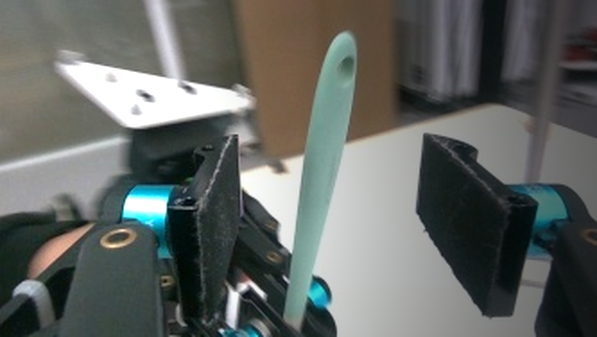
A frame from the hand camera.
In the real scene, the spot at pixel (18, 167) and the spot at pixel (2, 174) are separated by 0.09m, point to point.
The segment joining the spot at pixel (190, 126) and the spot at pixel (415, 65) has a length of 2.20m.
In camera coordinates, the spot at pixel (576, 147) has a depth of 0.54m.
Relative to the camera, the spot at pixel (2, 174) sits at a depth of 2.29m.
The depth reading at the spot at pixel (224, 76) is 2.55m.
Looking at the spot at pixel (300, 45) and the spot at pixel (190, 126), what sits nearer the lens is the spot at pixel (190, 126).
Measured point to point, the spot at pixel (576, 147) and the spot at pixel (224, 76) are 2.27m apart.
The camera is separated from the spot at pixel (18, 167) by 2.35m.
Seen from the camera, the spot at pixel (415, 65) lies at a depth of 2.20m.
